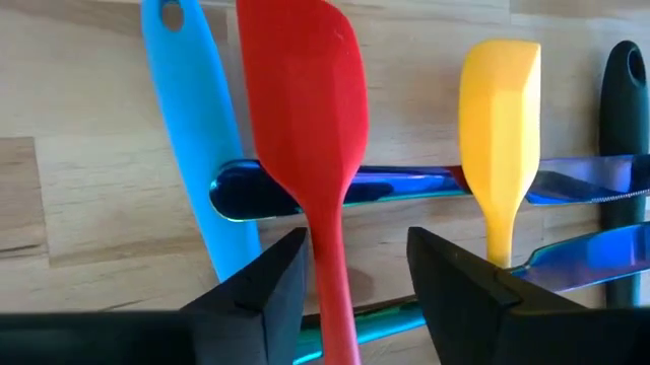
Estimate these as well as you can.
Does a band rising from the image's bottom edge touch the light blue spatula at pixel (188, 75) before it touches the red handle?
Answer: no
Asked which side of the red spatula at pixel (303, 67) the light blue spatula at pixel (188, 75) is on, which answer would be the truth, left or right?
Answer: left
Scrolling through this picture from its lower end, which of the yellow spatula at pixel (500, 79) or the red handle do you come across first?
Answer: the red handle
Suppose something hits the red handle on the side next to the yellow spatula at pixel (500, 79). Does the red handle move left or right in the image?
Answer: left
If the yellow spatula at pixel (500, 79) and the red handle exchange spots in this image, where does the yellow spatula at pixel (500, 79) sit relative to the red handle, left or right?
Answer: left
